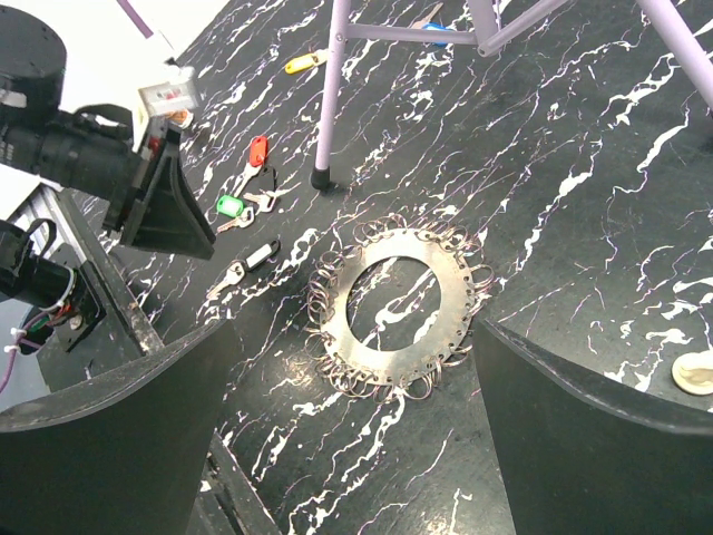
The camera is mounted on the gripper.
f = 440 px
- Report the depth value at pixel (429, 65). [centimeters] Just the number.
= 48
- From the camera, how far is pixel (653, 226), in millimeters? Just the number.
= 308
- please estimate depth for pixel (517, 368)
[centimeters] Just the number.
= 11
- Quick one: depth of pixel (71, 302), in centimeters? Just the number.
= 58
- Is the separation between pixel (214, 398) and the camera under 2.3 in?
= No
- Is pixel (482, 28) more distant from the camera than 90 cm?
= No
